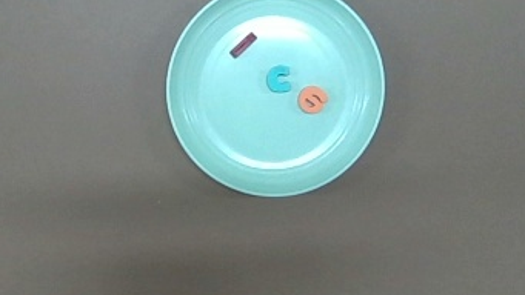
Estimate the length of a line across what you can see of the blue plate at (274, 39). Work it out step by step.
True size ≈ 19.6 cm
Edges: (167, 88), (384, 88)
Size in the image = 384 - 167 = 217 px
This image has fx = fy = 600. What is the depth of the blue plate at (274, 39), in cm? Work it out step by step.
Distance from the camera = focal length × true size / size in the image = 600 × 19.6 / 217 = 54.2 cm
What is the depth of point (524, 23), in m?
0.55
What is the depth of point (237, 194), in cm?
58.0
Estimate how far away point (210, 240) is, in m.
0.59
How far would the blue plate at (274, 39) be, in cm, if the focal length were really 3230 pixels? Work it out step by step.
Distance from the camera = focal length × true size / size in the image = 3230 × 19.6 / 217 = 291.7 cm
